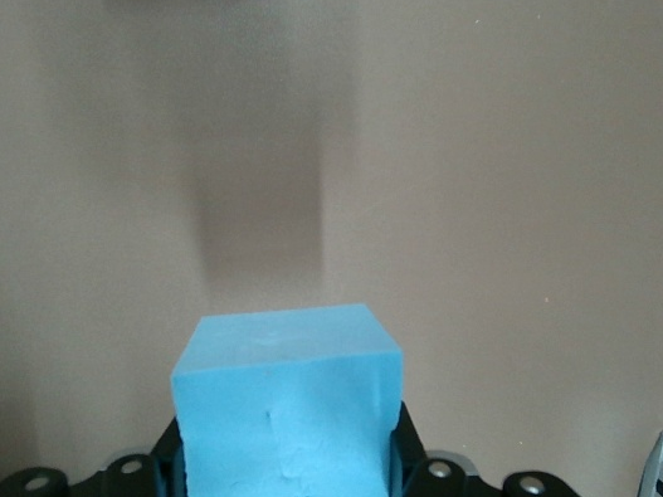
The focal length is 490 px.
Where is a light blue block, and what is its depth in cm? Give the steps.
Pixel: (287, 395)
Opposite edges: (180, 428), (393, 428)
Apparent size = 393 - 180 = 213 px
Real size: about 5.7 cm
Depth = focal length * real size / apparent size = 490 * 5.7 / 213 = 13.1 cm
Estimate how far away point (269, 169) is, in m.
0.255
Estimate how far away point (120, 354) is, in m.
0.266
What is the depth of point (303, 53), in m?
0.243
